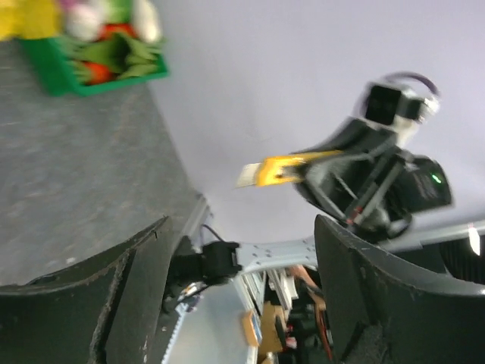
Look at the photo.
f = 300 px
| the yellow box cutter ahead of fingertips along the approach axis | 2.6 inches |
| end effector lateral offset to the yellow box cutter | right: 0.9 inches |
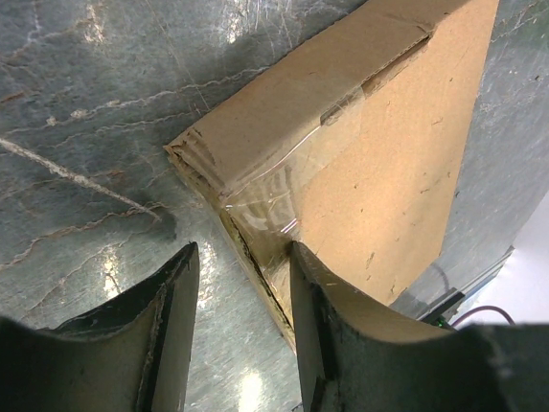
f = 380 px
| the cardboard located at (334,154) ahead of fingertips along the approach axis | 0.5 inches |
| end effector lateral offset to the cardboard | right: 1.3 inches |
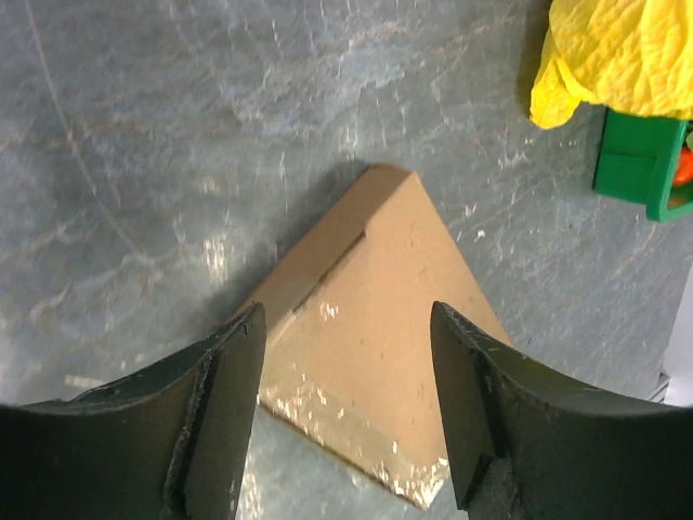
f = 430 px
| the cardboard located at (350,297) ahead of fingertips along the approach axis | 1.5 inches |
